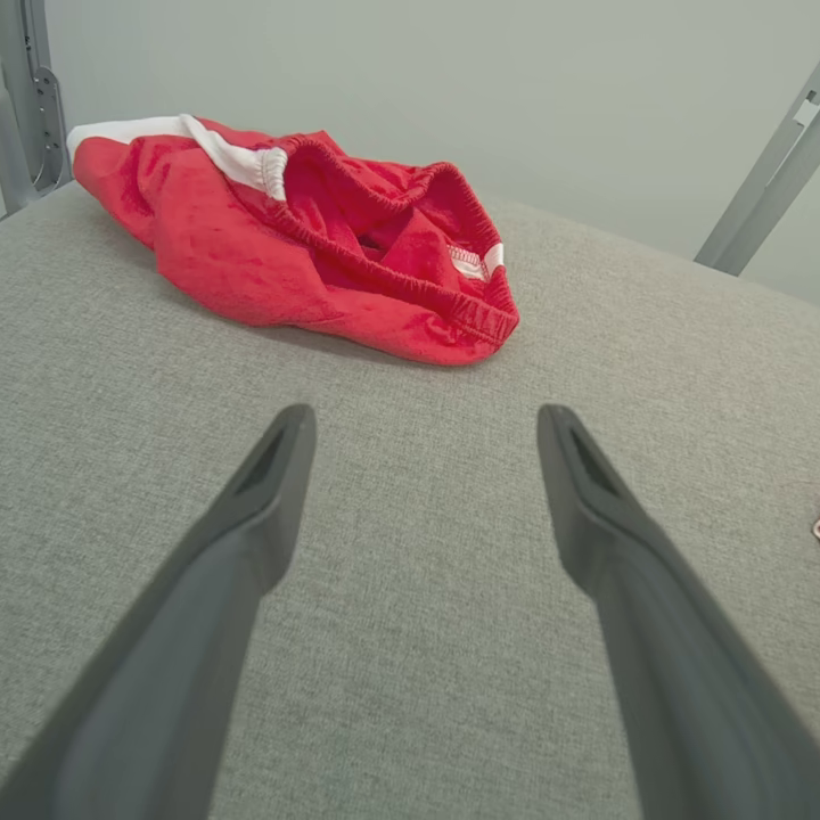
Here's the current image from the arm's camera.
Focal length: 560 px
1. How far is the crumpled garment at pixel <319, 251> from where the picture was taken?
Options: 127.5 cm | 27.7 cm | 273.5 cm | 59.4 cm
27.7 cm
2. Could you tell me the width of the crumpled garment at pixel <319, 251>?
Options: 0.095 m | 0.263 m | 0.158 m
0.095 m
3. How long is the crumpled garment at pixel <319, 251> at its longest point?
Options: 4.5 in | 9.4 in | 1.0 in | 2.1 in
9.4 in
